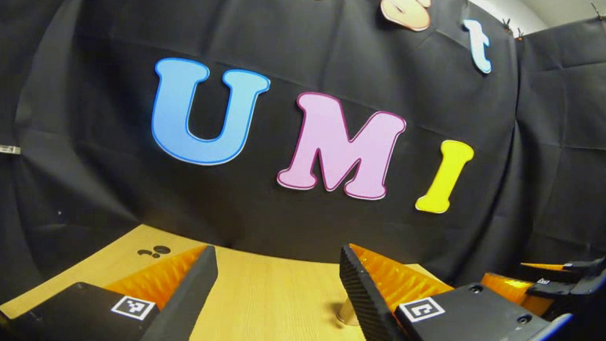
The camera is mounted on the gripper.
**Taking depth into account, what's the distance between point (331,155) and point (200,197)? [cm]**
The distance is about 43.8 cm.

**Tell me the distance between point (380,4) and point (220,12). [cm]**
I'd say 54.3 cm.

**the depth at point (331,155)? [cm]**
It's 74.8 cm away.

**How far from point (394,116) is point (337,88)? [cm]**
Approximately 20.9 cm.

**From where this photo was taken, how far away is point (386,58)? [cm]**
Depth: 70.2 cm.

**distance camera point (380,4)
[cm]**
Around 65.2 cm.

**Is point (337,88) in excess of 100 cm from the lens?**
No

